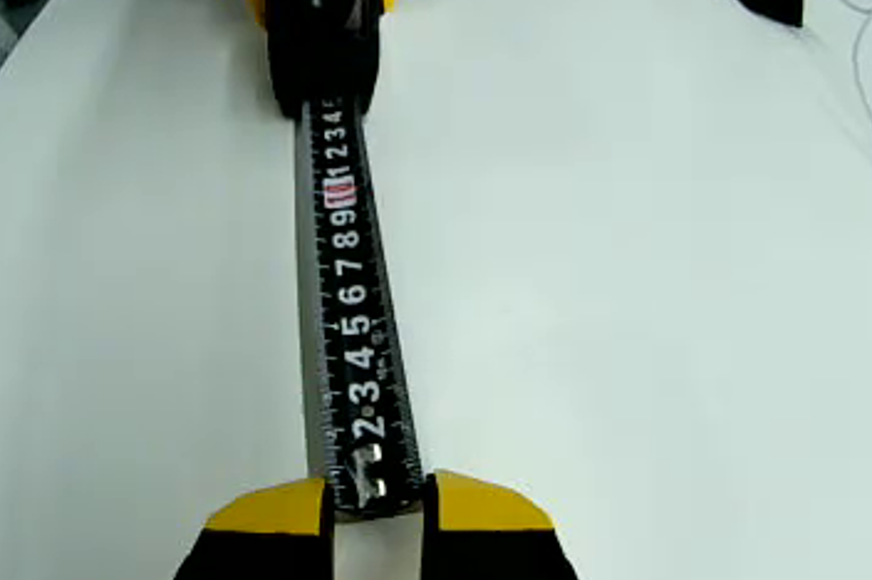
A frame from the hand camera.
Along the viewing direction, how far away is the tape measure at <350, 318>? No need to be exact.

0.15 meters

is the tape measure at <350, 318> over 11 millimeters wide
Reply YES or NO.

YES

